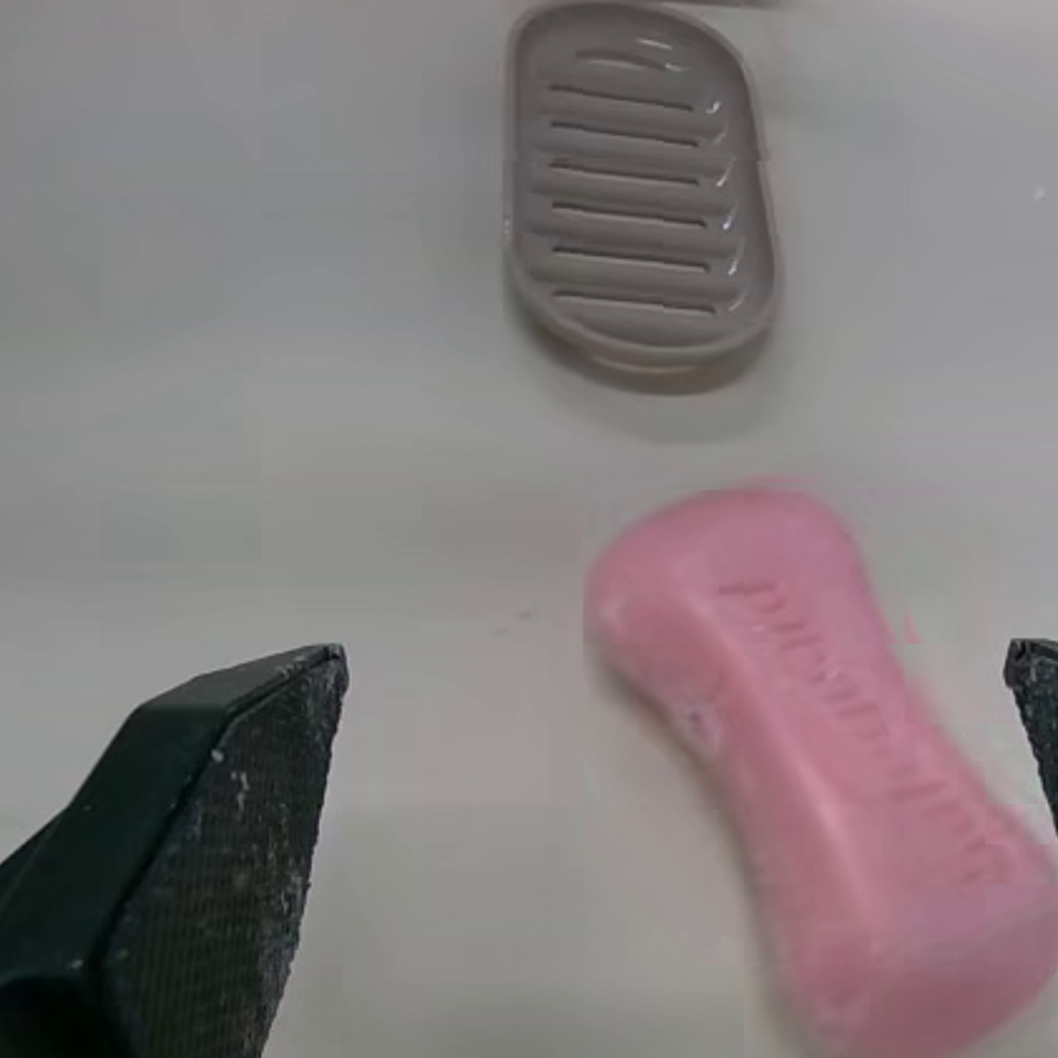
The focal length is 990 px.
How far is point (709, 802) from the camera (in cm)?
15.8
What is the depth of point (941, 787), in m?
0.144
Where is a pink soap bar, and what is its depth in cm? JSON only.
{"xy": [910, 898], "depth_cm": 13.3}
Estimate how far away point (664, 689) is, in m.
0.158
